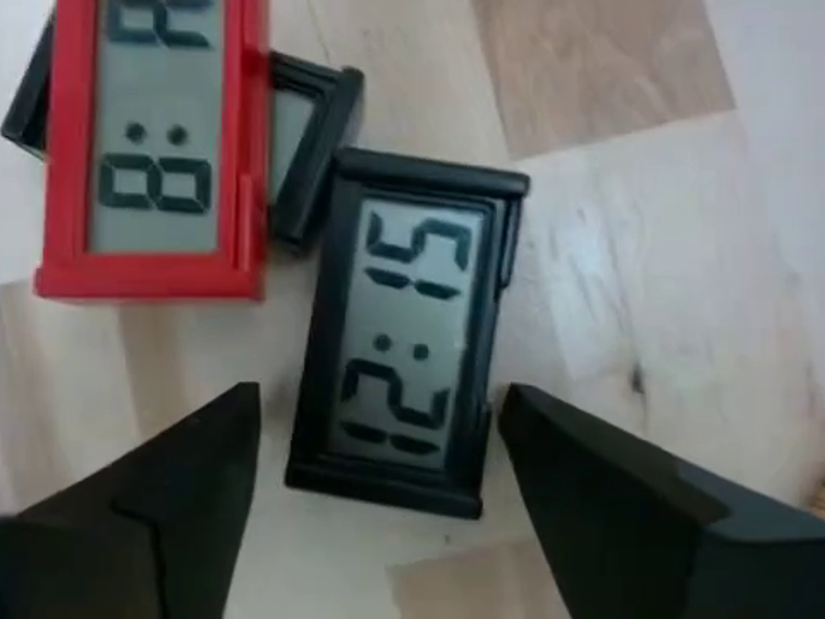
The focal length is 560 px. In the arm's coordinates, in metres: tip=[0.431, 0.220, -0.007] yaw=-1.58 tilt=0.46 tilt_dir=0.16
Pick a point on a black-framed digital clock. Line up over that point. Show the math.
Black-framed digital clock: pixel (418, 257)
Going straight down, the gripper lands at: (384, 405)
Error right in the image: about 0.006 m
Error up in the image: about 0.026 m
Image right, in the arm's axes = (cos(yaw), sin(yaw)) = (cos(-1.58), sin(-1.58)) = (-0.009, -1.000)
Image up, in the arm's axes = (-sin(yaw), cos(yaw)) = (1.000, -0.009)
Move = error right * image right + error up * image up = 0.006 * (-0.009, -1.000) + 0.026 * (1.000, -0.009) = (0.026, -0.006) m
New position = tip + move = (0.431, 0.220) + (0.026, -0.006) = (0.457, 0.214) m
Distance to move = sqrt(0.026^2 + (-0.006)^2) = 0.027 m
Lined up already (within 0.02 m)? 0.027 >= 0.02, so no
